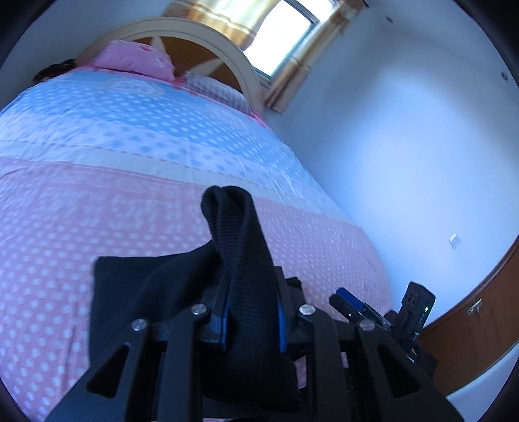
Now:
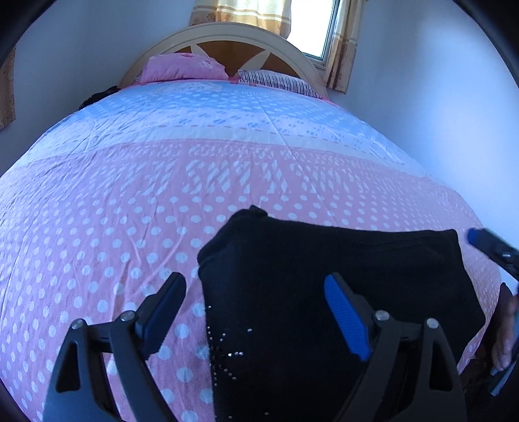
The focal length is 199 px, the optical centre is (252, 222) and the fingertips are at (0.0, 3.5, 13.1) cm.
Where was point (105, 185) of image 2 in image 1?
[54, 210]
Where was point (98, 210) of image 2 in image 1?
[50, 235]
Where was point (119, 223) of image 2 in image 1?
[66, 249]
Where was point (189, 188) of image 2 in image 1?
[113, 223]
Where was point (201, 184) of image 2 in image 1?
[122, 220]
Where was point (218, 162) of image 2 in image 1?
[136, 199]
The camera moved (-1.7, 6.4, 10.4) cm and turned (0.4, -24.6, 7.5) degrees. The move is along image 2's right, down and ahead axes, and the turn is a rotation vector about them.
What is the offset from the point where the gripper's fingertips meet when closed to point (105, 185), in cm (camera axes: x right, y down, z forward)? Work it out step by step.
Match in image 1: (54, 210)
Lens distortion: too large to triangulate
Depth by eye ~ 20.1 cm
Right of the camera ~ -18.9 cm
Down from the camera ~ -4.7 cm
Offset = (right, down, depth) - fingertips = (-18.9, -4.7, 20.1) - (0.0, 3.5, 13.1) = (-18.9, -8.2, 7.0) cm
If I closed now, would that point be between the fingertips? no
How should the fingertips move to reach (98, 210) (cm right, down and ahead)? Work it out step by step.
Match in image 1: (50, 235)
Lens distortion: too large to triangulate
Depth by eye ~ 17.0 cm
Right of the camera ~ -17.0 cm
Down from the camera ~ -1.3 cm
Offset = (right, down, depth) - fingertips = (-17.0, -1.3, 17.0) - (0.0, 3.5, 13.1) = (-17.0, -4.8, 3.9) cm
If I closed now, would that point be between the fingertips? no
